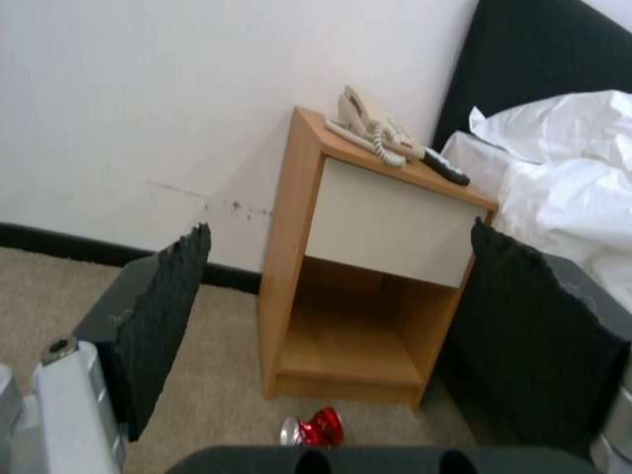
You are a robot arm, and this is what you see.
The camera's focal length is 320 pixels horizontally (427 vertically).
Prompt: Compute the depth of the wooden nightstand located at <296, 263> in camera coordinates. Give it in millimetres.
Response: 608

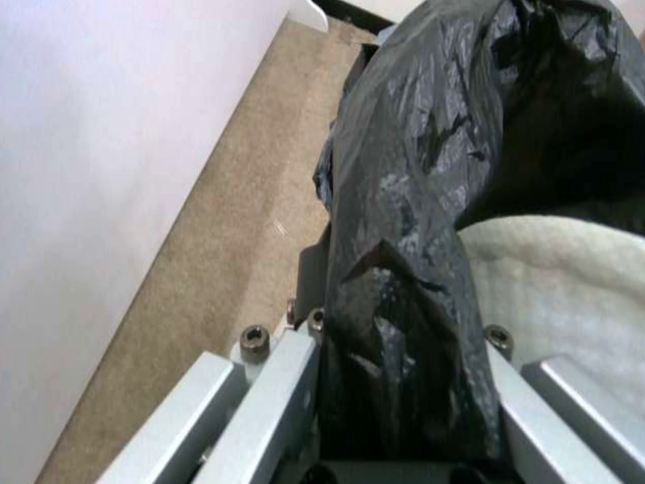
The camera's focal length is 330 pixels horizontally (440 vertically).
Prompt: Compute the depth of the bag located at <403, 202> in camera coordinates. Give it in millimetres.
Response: 88

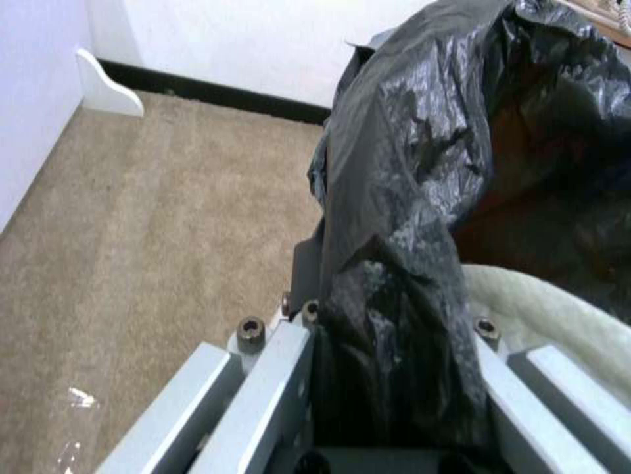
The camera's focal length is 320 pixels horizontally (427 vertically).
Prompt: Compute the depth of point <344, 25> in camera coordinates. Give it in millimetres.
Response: 918

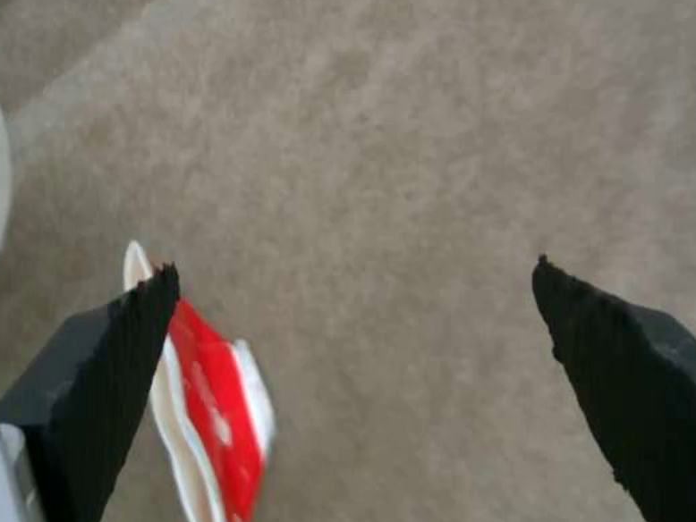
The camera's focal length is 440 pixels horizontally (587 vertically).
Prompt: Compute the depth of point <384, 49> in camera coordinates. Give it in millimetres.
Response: 509

